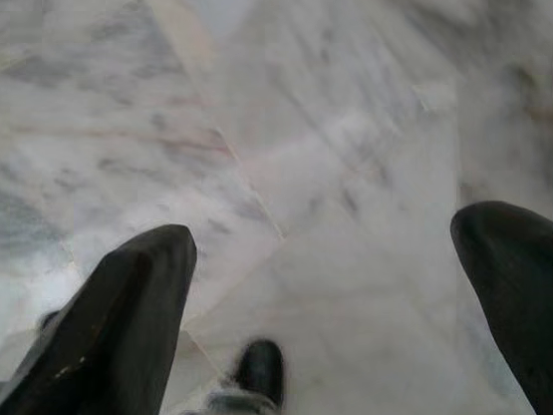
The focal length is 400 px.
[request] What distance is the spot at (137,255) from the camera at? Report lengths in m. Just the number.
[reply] 0.073
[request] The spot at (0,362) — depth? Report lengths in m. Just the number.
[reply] 0.629
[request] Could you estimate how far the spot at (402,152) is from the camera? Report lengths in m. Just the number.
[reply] 0.671
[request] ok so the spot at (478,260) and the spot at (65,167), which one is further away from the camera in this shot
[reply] spot at (65,167)
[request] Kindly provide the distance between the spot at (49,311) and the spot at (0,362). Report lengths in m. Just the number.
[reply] 0.113
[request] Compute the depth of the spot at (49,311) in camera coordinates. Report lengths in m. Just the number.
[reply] 0.638
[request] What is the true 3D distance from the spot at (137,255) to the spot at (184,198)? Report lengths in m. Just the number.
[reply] 0.600
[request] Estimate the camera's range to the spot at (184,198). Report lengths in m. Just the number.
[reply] 0.660
